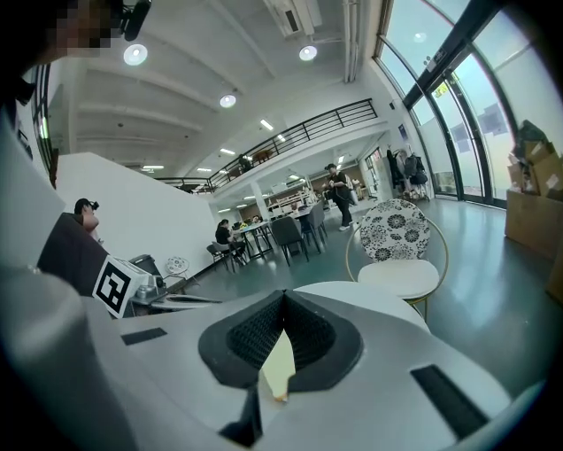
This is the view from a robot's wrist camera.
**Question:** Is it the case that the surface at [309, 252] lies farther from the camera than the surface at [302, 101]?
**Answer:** Nope

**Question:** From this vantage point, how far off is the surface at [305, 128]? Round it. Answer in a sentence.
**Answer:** By my estimate, the surface at [305, 128] is 4.0 m from the camera.

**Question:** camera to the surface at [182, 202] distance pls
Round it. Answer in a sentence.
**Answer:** From the lens, the surface at [182, 202] is about 3.2 m away.

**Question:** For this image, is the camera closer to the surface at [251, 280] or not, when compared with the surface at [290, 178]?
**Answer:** Yep

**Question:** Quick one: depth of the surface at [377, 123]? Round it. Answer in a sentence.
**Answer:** The z-distance from the camera to the surface at [377, 123] is 3.0 m.

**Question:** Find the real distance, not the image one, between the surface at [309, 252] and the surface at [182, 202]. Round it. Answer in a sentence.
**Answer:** In the real scene, the surface at [309, 252] and the surface at [182, 202] are separated by 3.5 m, point to point.

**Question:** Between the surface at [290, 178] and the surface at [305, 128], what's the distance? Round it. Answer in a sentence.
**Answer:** Going straight from the surface at [290, 178] to the surface at [305, 128] covers 2.0 m.

